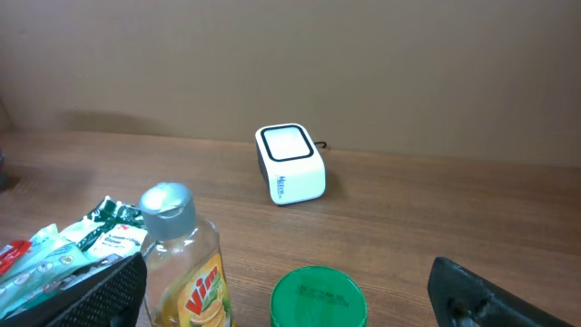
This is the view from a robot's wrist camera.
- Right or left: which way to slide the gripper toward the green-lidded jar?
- right
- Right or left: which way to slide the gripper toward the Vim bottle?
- left
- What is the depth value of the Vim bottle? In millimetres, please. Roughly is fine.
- around 187 mm
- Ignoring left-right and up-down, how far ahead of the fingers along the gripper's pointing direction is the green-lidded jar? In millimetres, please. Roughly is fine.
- around 77 mm
